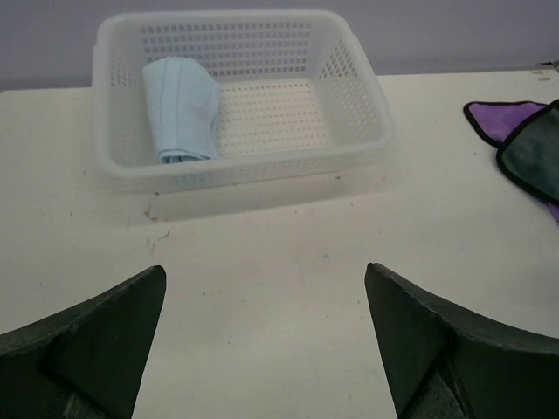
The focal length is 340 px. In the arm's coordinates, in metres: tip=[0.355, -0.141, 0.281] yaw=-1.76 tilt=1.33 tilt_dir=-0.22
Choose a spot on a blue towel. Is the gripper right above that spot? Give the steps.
Blue towel: at (181, 91)
Spot straight below the gripper: (250, 345)
Error right in the image: about -0.103 m
Error up in the image: about 0.296 m
Image right, in the arm's axes = (cos(yaw), sin(yaw)) = (cos(-1.76), sin(-1.76)) = (-0.188, -0.982)
Image up, in the arm's axes = (-sin(yaw), cos(yaw)) = (0.982, -0.188)
Move = error right * image right + error up * image up = -0.103 * (-0.188, -0.982) + 0.296 * (0.982, -0.188) = (0.310, 0.045) m
Target = tip + move = (0.355, -0.141) + (0.310, 0.045) = (0.665, -0.096) m
Length of the move = sqrt(0.310^2 + 0.045^2) = 0.313 m
Lined up (within 0.02 m)? 0.313 >= 0.02, so no
